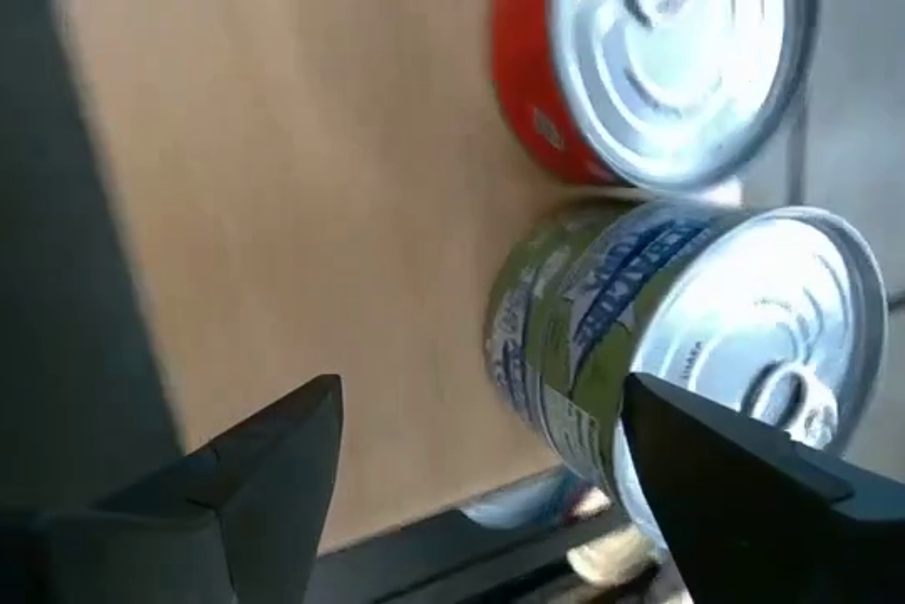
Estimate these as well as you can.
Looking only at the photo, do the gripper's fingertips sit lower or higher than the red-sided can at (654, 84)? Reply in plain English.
The gripper's fingertips are lower in the photo.
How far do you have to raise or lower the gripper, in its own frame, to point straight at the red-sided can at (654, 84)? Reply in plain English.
I'd say 0.059m up.
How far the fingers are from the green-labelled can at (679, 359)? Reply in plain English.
My estimate: 0.045m.
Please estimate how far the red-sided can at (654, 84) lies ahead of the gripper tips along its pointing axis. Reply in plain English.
Around 0.051m forward.
